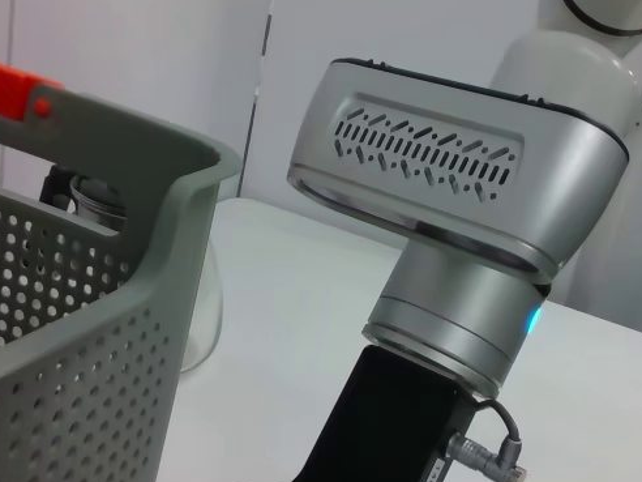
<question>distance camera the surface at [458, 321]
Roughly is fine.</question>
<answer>27 cm.</answer>
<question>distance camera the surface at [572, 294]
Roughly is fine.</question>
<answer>90 cm.</answer>
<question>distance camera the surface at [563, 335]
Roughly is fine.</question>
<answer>75 cm.</answer>
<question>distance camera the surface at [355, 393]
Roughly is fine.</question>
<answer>28 cm.</answer>
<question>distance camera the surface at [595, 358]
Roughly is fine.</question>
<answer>71 cm.</answer>
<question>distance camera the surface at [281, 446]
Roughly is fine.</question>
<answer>48 cm.</answer>
